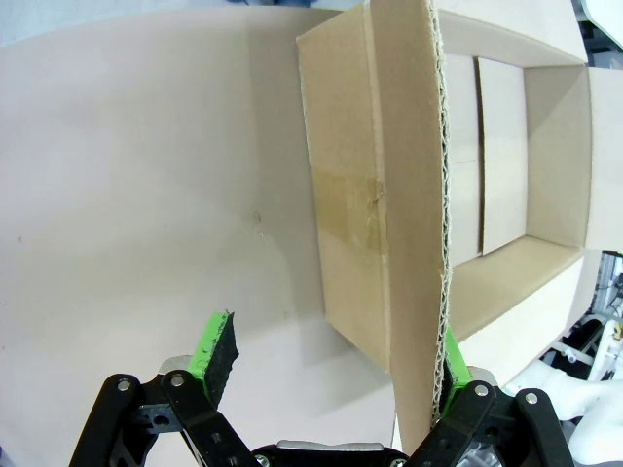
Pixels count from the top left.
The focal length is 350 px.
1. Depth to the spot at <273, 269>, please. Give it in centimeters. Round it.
30cm
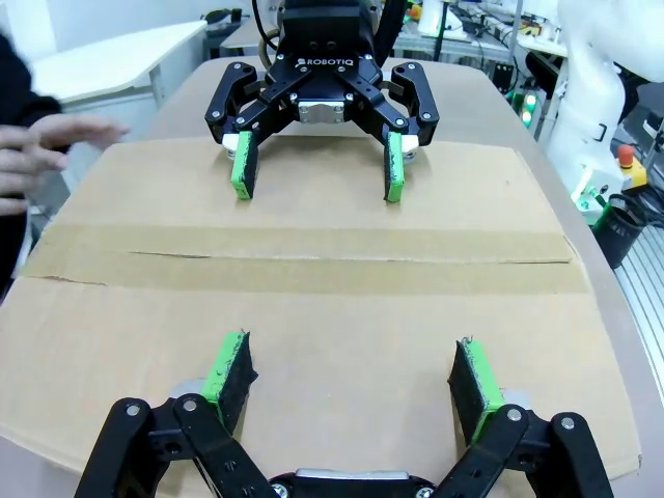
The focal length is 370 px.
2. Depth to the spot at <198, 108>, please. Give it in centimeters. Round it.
58cm
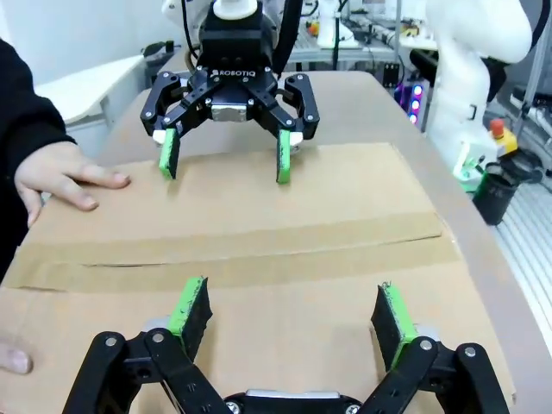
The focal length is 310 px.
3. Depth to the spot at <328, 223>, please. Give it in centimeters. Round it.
23cm
